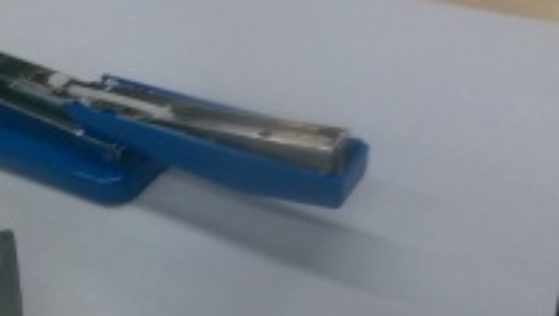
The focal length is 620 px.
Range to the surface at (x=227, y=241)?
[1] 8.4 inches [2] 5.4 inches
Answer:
1
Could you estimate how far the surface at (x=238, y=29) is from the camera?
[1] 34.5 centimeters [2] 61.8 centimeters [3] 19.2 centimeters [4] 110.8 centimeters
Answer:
1
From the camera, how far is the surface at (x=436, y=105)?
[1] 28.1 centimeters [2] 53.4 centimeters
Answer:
1
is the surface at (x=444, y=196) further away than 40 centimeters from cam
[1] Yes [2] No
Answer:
2
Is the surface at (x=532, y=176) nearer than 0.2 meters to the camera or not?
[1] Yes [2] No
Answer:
2
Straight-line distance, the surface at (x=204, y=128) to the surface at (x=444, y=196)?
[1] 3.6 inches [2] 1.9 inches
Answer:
1
